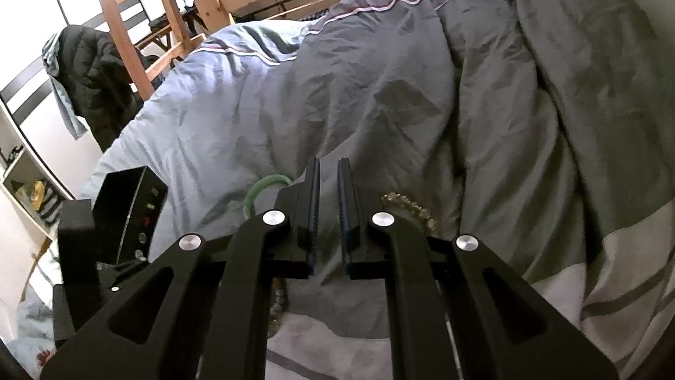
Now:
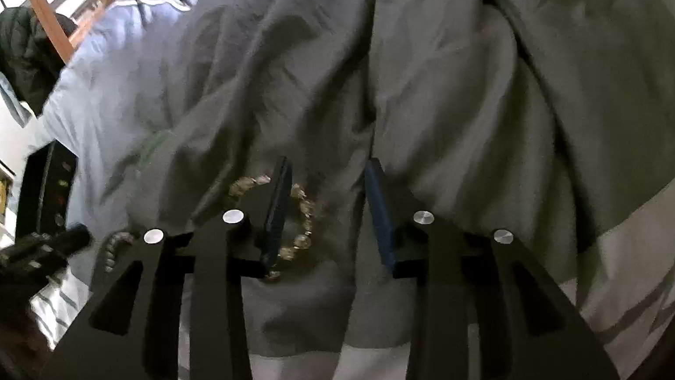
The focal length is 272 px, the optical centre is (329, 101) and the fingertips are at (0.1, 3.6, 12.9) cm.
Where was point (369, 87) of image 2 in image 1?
[458, 151]
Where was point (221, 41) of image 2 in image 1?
[333, 105]
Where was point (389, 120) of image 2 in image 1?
[477, 174]
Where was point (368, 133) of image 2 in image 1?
[459, 182]
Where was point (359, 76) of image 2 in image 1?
[449, 143]
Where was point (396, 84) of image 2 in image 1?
[481, 151]
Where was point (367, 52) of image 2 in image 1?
[456, 125]
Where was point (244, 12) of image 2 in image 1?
[349, 81]
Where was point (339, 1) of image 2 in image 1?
[431, 79]
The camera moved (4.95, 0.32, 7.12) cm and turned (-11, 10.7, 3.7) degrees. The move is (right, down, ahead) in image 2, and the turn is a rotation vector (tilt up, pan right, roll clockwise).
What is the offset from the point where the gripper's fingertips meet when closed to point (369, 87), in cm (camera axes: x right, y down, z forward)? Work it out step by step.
In image 1: (458, 151)
Lens distortion: too large to triangulate
Depth by eye ~ 18.4 cm
Right of the camera = (x - centre x) * depth / focal length = (369 - 329) * 18.4 / 272 = 2.7 cm
Down from the camera = (y - centre y) * depth / focal length = (87 - 101) * 18.4 / 272 = -0.9 cm
From the fingertips = (right, down, depth) - fingertips = (2.7, -0.9, 18.4) - (0.1, 3.6, 12.9) = (2.6, -4.5, 5.5) cm
Between the fingers? no
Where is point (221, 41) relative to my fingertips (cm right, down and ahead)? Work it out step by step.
In image 1: (333, 105)
Lens distortion: too large to triangulate
Depth by eye ~ 25.5 cm
Right of the camera ~ -11.0 cm
Down from the camera ~ -6.1 cm
From the fingertips = (right, down, depth) - fingertips = (-11.0, -6.1, 25.5) - (0.1, 3.6, 12.9) = (-11.1, -9.7, 12.6) cm
Between the fingers? no
